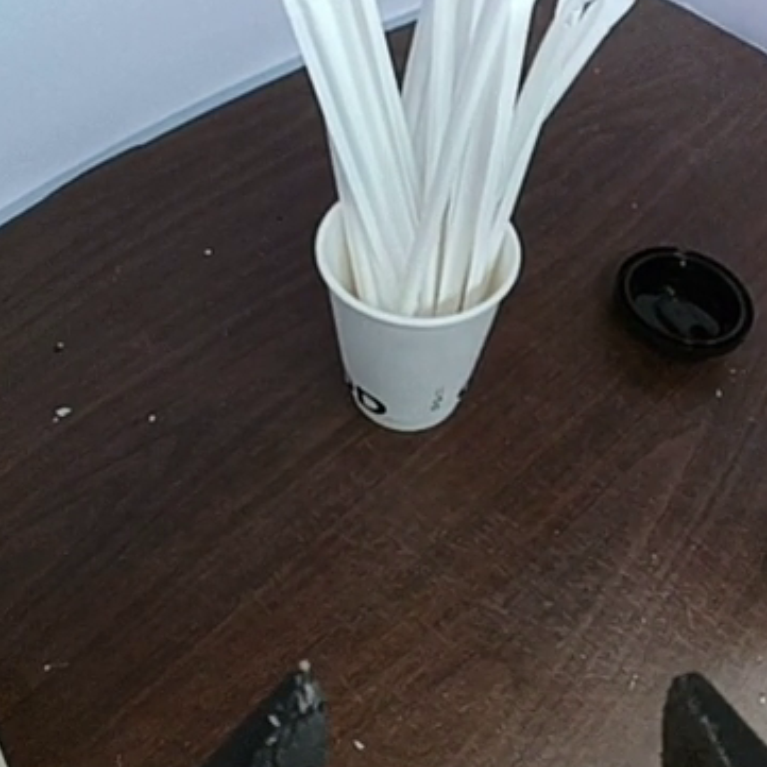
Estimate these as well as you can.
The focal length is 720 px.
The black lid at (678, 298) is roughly 88 millimetres across.
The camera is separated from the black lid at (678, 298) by 451 millimetres.
